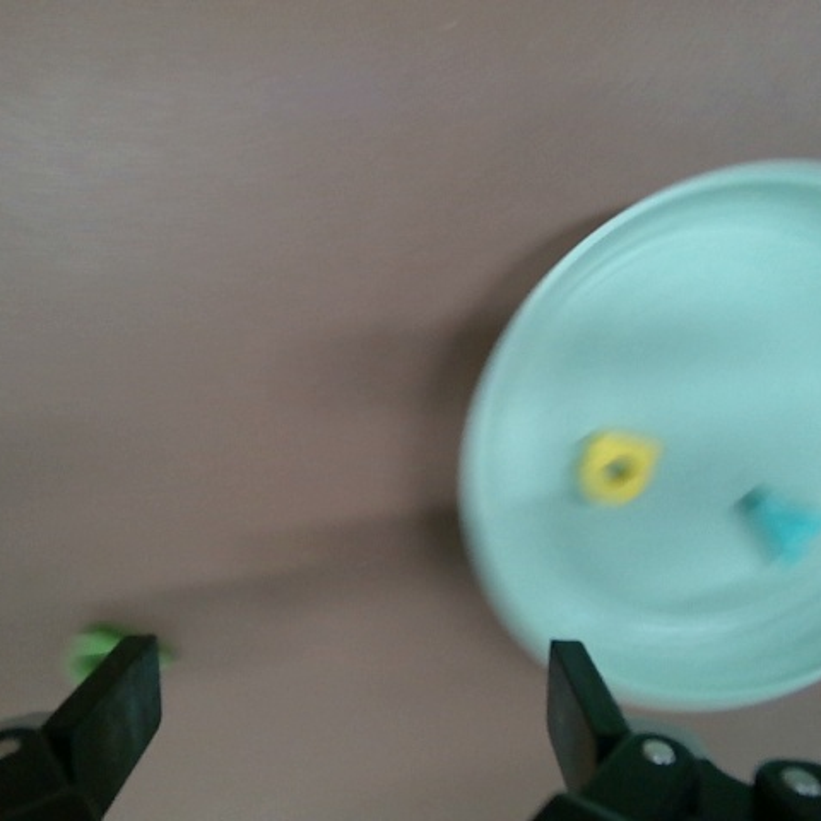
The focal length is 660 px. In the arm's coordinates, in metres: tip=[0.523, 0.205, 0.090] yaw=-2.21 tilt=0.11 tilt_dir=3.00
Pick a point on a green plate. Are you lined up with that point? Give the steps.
Green plate: at (808, 291)
Going straight down, the gripper lands at: (360, 516)
Error right in the picture ≈ 0.165 m
Error up in the picture ≈ 0.084 m
Picture right, in the arm's axes = (cos(yaw), sin(yaw)) = (cos(-2.21), sin(-2.21)) = (-0.597, -0.803)
Picture up, in the arm's axes = (-sin(yaw), cos(yaw)) = (0.803, -0.597)
Move = error right × picture right + error up × picture up = 0.165 × (-0.597, -0.803) + 0.084 × (0.803, -0.597) = (-0.031, -0.183) m
New position = tip + move = (0.523, 0.205) + (-0.031, -0.183) = (0.492, 0.022) m
Length of the move = √((-0.031)² + (-0.183)²) = 0.186 m
Lined up (within 0.02 m)? 0.186 ≥ 0.02, so no
